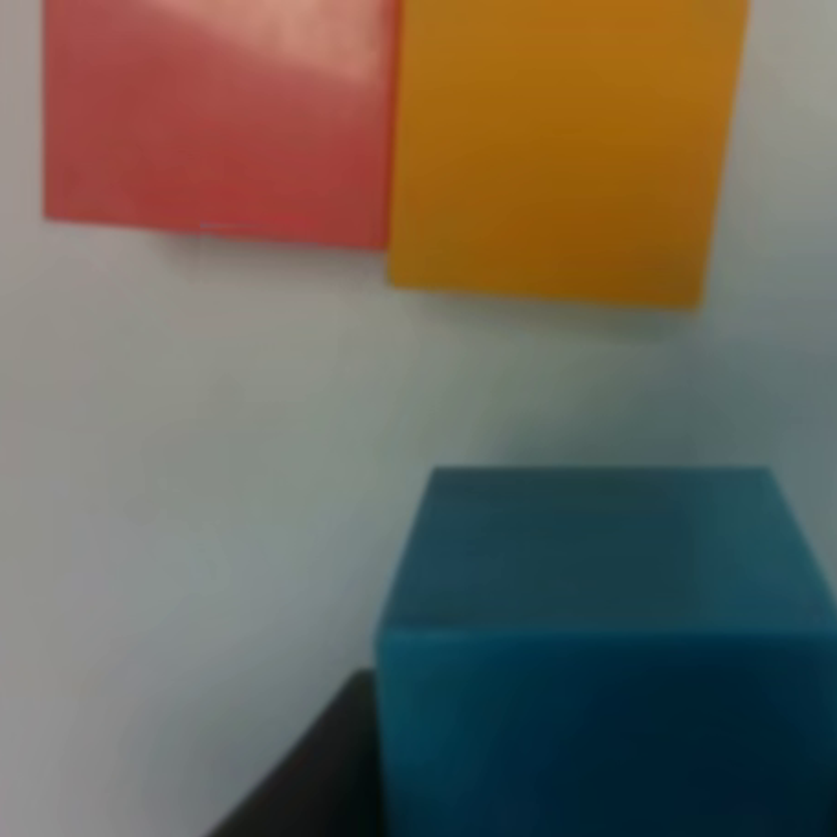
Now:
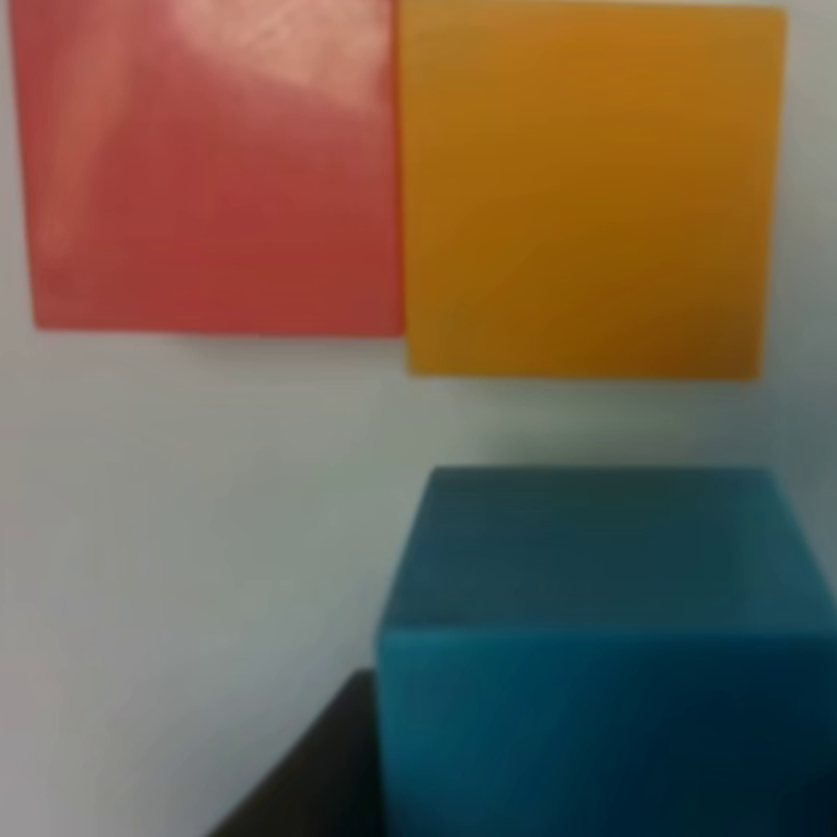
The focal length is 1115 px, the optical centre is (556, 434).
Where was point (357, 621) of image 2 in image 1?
[312, 532]
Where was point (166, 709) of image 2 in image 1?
[124, 607]
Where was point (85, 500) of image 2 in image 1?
[57, 402]
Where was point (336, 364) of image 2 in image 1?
[306, 287]
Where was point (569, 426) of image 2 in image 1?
[522, 359]
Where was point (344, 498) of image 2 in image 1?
[306, 414]
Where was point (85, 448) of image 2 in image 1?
[60, 353]
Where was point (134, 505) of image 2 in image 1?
[105, 410]
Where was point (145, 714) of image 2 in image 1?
[104, 611]
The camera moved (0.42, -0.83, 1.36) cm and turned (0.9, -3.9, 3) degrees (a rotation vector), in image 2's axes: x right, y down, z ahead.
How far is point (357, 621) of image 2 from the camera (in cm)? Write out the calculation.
Same point in image 1: (312, 532)
Lens distortion: small
Without the rotation = (312, 532) rotated by (-0.9, 3.9, -3) degrees = (396, 559)
Shift in y = 559 − 621 = -62 px
Pixels from centre = 559 − 434 = 125 px
Depth = (focal length × move down − pixels from centre × move ahead) ÷ shift = (1115 × (-0.83) − 125 × 1.36) ÷ (-62) = (-925.45 − 170) ÷ (-62) = -1095.45 ÷ (-62) = 17.7 cm
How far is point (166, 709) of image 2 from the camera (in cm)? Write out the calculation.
Same point in image 1: (124, 607)
Lens distortion: small
Without the rotation = (124, 607) rotated by (-0.9, 3.9, -3) degrees = (218, 641)
Shift in y = 641 − 709 = -68 px
Pixels from centre = 641 − 434 = 207 px
Depth = (focal length × move down − pixels from centre × move ahead) ÷ shift = (1115 × (-0.83) − 207 × 1.36) ÷ (-68) = (-925.45 − 281.52) ÷ (-68) = -1206.97 ÷ (-68) = 17.7 cm
